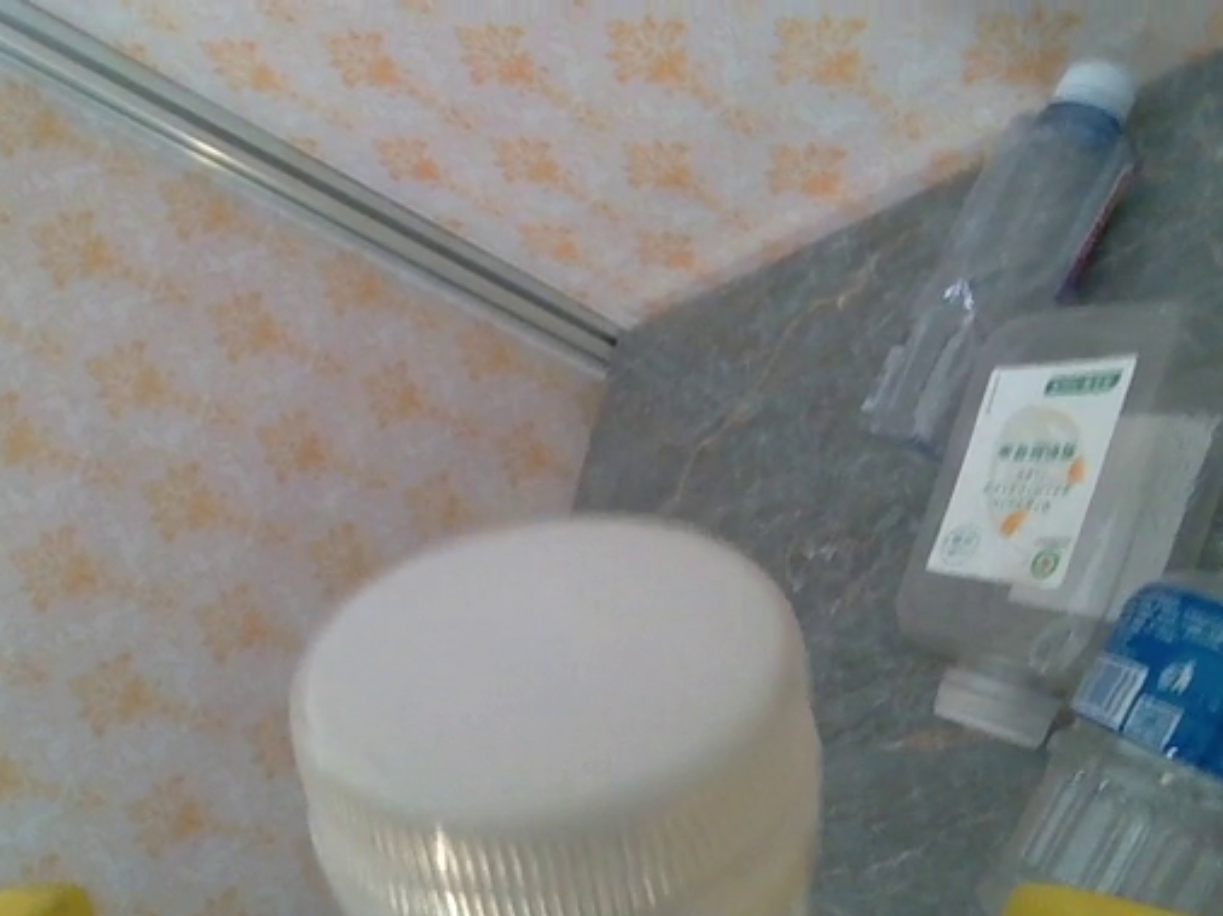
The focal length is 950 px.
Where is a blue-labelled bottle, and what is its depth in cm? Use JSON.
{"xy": [1047, 192], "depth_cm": 40.2}
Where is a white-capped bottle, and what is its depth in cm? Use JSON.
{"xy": [559, 743], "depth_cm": 6.2}
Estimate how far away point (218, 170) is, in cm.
69.0
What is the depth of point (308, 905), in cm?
70.1
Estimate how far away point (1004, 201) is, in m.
0.41
